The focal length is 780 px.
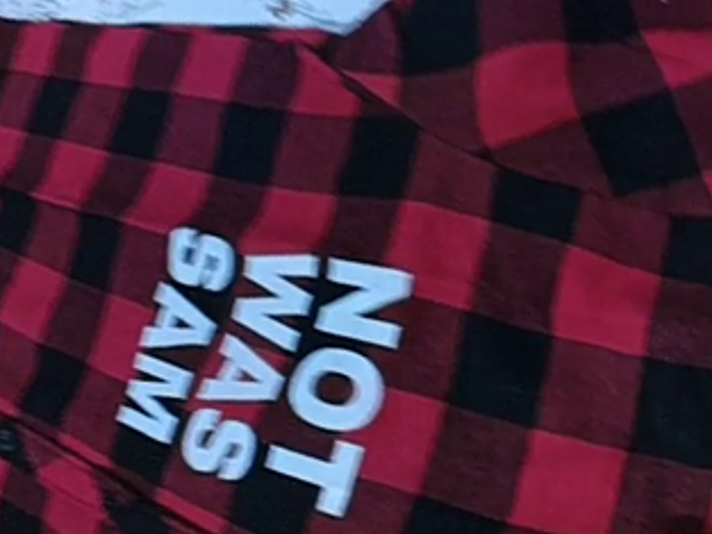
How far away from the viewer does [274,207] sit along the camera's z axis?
35.9 centimetres

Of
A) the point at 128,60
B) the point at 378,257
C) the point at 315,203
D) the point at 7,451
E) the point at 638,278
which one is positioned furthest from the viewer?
the point at 128,60

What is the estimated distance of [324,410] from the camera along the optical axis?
1.030 ft

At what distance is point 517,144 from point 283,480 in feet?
0.551

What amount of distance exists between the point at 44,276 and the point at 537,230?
27.0cm

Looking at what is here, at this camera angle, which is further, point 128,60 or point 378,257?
point 128,60

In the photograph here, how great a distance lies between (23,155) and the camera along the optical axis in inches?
17.43

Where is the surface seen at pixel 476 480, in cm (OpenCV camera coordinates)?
(4.5, 8.3, 29.1)

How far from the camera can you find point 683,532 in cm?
26.1

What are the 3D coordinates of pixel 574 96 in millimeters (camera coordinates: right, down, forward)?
(87, -68, 295)

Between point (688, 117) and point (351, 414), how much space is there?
0.589ft

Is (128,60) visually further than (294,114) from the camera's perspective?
Yes

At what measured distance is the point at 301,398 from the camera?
1.049ft

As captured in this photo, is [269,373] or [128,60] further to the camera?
[128,60]

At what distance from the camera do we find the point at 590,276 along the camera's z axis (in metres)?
0.289

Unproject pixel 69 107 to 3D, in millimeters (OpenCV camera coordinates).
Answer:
(-173, -92, 437)

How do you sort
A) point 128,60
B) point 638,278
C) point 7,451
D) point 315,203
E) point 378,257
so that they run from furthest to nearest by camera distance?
point 128,60 → point 7,451 → point 315,203 → point 378,257 → point 638,278

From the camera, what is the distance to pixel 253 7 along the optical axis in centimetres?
40.3

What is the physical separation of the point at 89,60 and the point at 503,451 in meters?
0.328

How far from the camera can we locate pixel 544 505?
28.1cm

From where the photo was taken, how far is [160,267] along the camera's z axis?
377 mm

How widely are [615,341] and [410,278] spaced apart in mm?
86

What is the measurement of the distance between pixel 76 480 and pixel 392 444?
17.3cm
